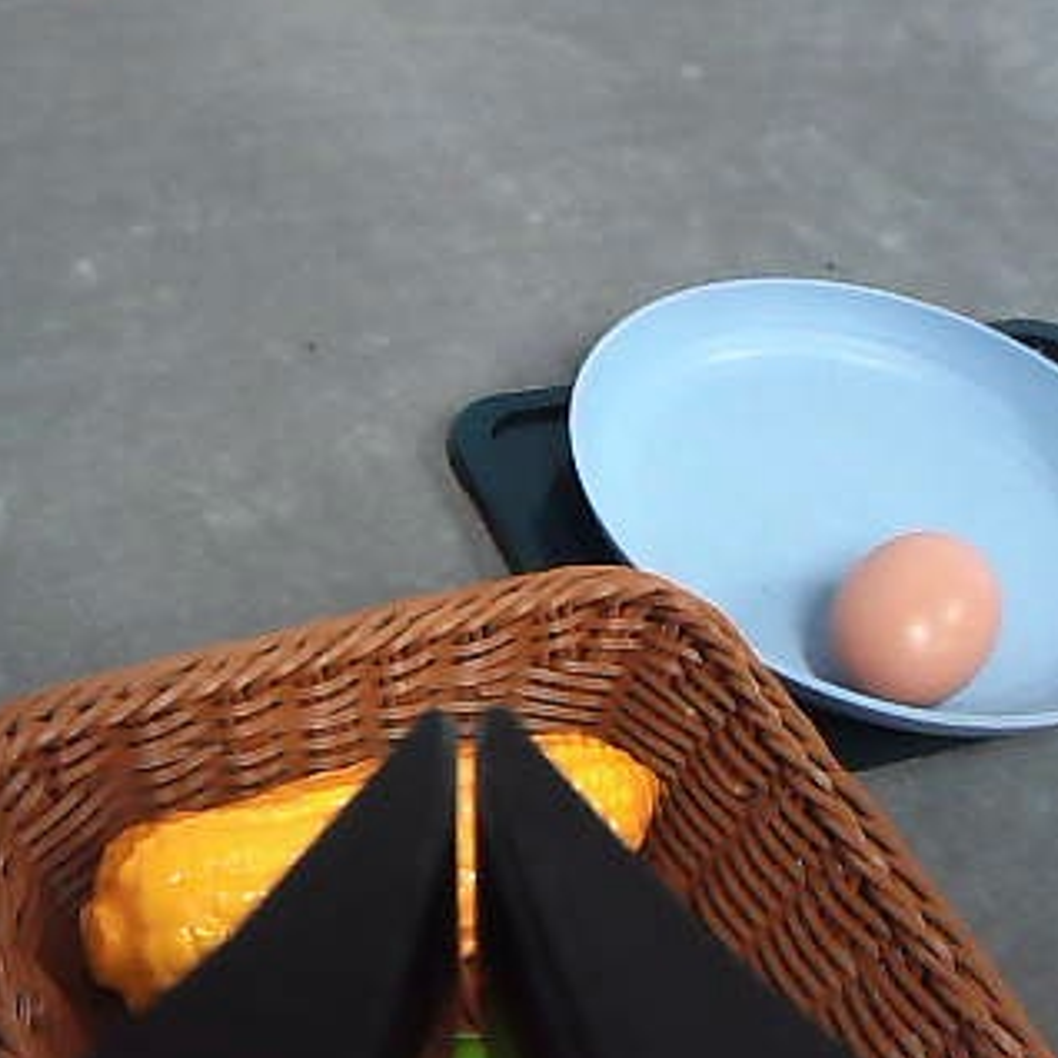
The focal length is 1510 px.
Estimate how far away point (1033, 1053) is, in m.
0.30
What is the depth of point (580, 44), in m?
0.76
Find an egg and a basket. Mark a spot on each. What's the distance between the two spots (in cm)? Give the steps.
Egg: at (919, 603), depth ≈ 43.9 cm
Basket: at (770, 843), depth ≈ 35.4 cm
Gap in the image plane ≈ 7.4 cm
Depth gap = 43.9 − 35.4 = 8.5 cm
Total distance = √(gap in the image plane² + depth gap²) = √(7.4² + 8.5²) = 11.3 cm
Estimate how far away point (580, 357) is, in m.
0.56
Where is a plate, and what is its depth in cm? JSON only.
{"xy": [763, 427], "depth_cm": 53.9}
